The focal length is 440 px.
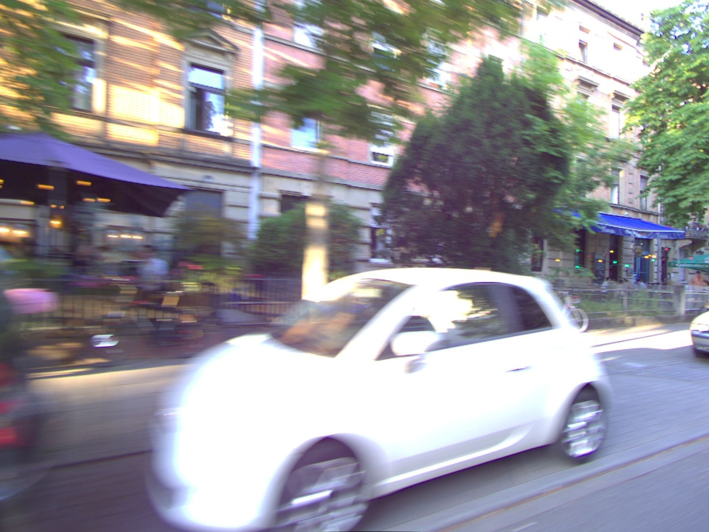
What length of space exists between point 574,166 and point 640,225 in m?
13.4

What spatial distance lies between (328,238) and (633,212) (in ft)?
79.6

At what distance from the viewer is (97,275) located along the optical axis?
645 centimetres

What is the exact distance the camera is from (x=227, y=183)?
1401cm

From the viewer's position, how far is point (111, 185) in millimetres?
10678

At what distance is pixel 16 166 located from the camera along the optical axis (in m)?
9.71

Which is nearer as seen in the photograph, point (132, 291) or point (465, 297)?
point (465, 297)

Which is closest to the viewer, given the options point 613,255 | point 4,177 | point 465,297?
point 465,297

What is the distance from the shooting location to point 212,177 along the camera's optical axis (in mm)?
13771

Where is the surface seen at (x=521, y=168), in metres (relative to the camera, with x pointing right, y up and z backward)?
(3.47, 1.93, -8.89)

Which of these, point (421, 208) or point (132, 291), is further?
point (421, 208)

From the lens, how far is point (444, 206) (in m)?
11.5

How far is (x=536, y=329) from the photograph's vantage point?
3.31 metres

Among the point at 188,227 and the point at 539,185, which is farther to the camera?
the point at 539,185

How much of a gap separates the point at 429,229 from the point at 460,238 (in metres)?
2.48

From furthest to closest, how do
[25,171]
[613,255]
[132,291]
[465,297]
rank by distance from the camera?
1. [613,255]
2. [25,171]
3. [132,291]
4. [465,297]

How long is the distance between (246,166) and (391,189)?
545cm

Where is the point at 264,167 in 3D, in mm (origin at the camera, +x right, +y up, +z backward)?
(-2930, 3084, -14450)

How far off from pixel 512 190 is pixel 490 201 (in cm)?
136

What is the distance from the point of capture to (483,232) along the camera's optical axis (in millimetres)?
10080

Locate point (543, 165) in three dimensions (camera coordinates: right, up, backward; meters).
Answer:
(3.99, 2.04, -9.04)

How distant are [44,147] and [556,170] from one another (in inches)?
379

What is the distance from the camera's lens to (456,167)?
865cm
